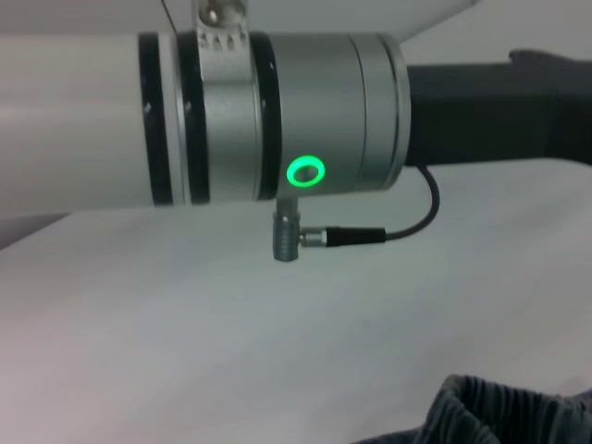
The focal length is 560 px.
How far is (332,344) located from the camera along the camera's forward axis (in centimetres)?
38.5

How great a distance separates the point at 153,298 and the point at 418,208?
0.235 metres

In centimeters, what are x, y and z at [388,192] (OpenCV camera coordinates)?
(7.7, -2.7, 49.5)

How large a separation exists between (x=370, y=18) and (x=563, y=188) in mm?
361

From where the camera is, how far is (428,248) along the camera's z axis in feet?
1.414

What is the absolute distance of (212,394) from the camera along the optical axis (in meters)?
0.380

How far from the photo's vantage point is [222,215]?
53.8 cm

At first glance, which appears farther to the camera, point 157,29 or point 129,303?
point 157,29

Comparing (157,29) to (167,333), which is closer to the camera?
(167,333)

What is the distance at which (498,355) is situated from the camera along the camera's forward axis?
1.136 feet

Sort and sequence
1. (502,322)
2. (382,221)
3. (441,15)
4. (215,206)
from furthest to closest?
(441,15), (215,206), (382,221), (502,322)

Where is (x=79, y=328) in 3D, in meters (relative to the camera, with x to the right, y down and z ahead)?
(-0.184, 0.087, 0.468)

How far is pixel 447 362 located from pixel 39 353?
32.1 centimetres

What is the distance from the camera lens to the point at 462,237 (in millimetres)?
431

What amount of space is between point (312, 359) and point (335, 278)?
2.92 inches

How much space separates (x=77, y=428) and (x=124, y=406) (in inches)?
1.35

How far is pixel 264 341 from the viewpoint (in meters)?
0.403

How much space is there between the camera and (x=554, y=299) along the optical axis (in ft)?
1.202

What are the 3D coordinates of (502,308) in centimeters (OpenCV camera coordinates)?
(13.2, 5.6, 37.1)

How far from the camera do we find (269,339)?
403mm

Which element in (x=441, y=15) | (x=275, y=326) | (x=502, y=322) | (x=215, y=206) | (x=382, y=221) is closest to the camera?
(x=502, y=322)

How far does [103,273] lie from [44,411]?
0.462 feet

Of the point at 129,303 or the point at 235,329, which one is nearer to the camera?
the point at 235,329
